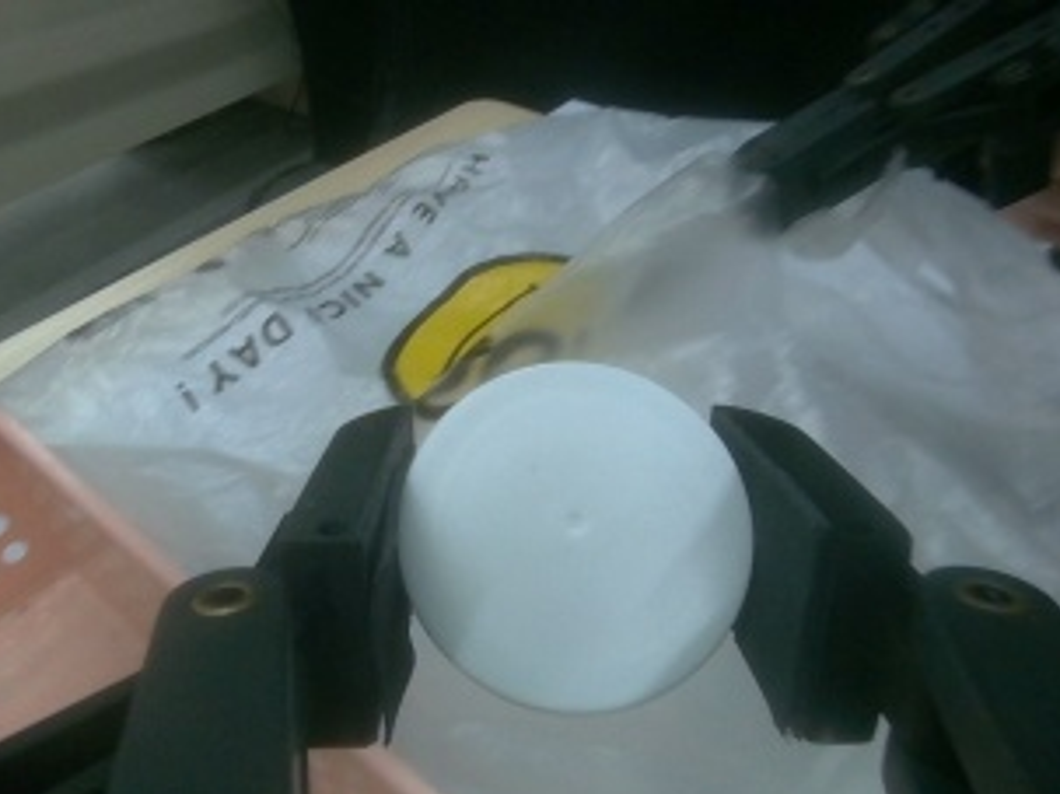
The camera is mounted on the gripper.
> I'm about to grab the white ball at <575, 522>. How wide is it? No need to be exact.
About 4 cm.
